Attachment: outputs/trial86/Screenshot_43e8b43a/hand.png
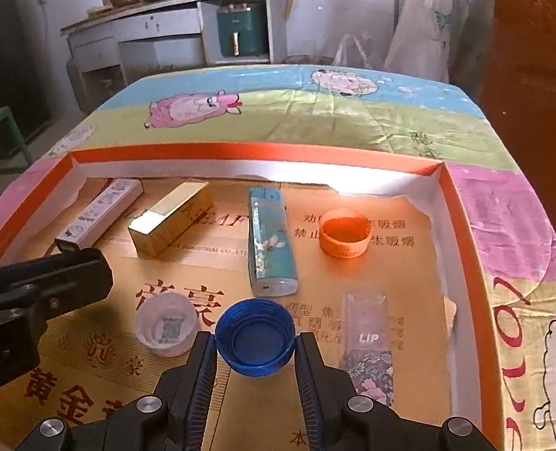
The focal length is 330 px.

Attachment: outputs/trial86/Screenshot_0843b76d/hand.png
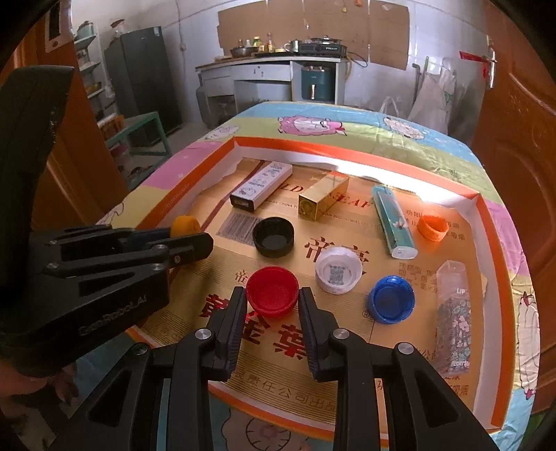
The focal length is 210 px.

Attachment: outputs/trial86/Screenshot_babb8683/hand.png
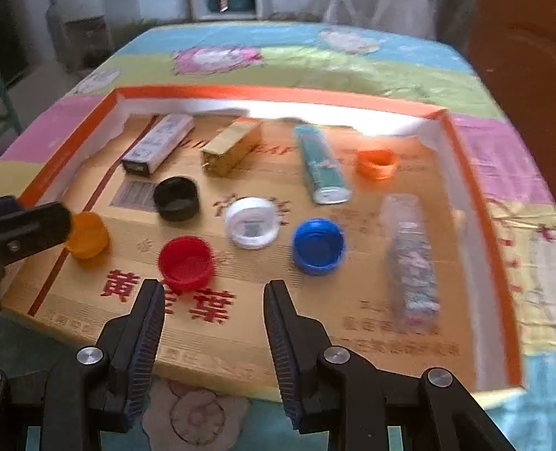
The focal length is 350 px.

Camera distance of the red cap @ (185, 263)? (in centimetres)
19
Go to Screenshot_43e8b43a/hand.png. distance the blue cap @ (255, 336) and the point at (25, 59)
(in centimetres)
290
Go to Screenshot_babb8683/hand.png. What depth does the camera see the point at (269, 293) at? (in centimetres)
11
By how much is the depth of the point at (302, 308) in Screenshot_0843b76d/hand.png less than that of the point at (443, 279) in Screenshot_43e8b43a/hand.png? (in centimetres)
6
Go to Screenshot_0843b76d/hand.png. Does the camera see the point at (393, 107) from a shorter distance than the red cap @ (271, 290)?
no
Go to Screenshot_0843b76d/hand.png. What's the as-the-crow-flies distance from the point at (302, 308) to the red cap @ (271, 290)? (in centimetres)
3
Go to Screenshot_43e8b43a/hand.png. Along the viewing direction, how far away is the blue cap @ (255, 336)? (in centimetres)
12
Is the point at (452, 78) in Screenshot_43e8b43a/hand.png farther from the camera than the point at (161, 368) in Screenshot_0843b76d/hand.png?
yes
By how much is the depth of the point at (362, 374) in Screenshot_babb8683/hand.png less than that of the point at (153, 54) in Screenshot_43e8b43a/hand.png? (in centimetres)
163
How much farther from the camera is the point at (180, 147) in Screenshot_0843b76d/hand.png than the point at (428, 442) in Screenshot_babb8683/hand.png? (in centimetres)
182
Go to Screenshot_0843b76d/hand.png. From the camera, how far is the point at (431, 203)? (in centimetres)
18
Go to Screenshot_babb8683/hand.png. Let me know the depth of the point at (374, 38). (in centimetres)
47
